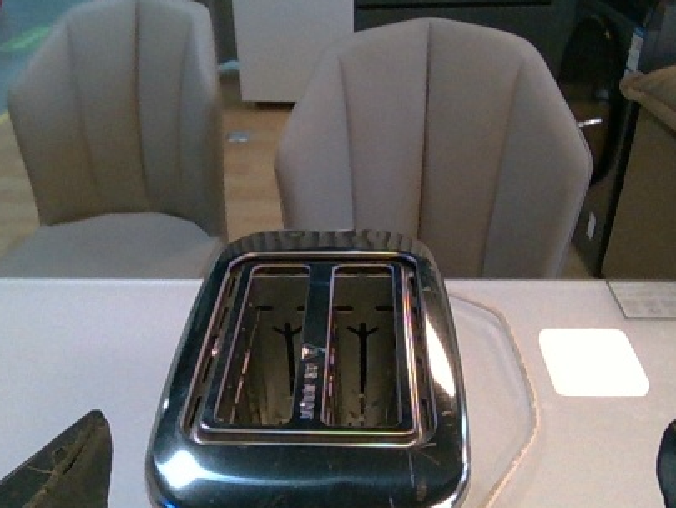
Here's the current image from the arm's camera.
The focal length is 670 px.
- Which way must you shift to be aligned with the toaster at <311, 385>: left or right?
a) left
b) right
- a)
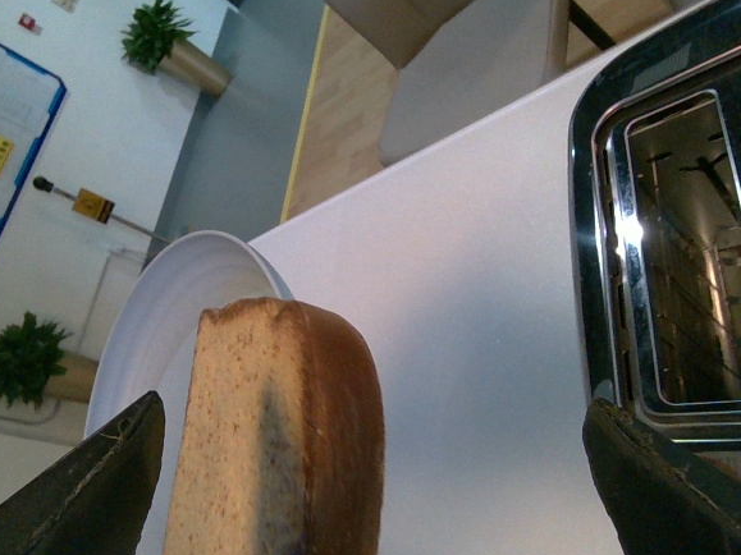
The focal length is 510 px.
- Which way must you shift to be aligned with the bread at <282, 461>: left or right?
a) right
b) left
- b)
